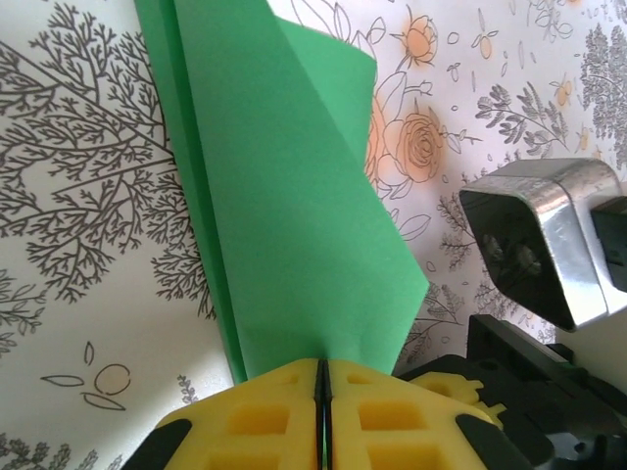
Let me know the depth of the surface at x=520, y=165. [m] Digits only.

0.117

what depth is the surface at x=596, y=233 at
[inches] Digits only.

3.5

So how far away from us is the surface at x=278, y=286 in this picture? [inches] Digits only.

3.4

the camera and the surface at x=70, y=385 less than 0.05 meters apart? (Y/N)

N

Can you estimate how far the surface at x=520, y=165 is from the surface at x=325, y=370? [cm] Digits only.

8.6

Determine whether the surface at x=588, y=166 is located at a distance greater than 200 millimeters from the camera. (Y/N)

N

